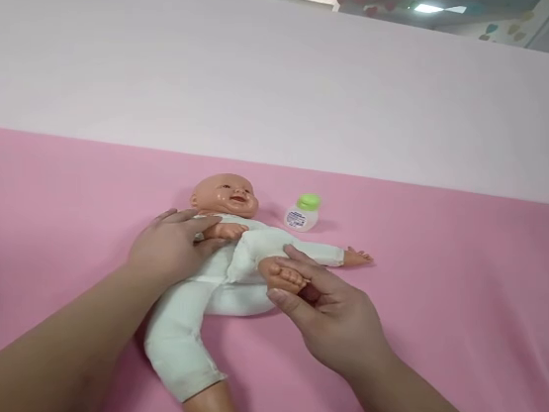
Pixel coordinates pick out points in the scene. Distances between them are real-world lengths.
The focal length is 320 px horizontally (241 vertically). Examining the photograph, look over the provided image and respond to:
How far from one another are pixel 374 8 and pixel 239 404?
8.110ft

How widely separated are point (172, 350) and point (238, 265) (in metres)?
0.137

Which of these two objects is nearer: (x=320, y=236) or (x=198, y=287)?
(x=198, y=287)

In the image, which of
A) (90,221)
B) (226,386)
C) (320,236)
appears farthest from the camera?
(320,236)

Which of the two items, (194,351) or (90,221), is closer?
(194,351)

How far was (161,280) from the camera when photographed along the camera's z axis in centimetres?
33.8

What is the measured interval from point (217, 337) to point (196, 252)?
0.132 m

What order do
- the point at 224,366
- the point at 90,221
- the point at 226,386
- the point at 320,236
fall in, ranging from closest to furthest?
the point at 226,386, the point at 224,366, the point at 90,221, the point at 320,236

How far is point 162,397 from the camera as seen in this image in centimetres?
29.7

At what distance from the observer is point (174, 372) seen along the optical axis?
283 millimetres

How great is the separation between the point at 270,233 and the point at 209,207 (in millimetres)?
157

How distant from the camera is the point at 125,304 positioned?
0.298 meters

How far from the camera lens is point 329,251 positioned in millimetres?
521

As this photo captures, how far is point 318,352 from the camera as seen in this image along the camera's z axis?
29.9 centimetres

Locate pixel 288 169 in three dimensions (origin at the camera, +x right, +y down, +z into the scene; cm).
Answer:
(3.7, -14.0, 92.1)

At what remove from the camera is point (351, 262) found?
54.3cm

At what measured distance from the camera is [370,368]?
0.941 ft

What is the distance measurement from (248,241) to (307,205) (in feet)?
0.746

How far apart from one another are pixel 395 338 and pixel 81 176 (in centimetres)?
65.4

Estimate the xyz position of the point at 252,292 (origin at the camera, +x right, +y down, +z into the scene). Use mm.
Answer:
(-28, 141, 390)

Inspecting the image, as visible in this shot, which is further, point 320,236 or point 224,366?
point 320,236

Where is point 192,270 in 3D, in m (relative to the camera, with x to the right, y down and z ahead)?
(-0.099, 0.103, 0.372)

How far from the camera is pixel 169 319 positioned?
31.6 cm
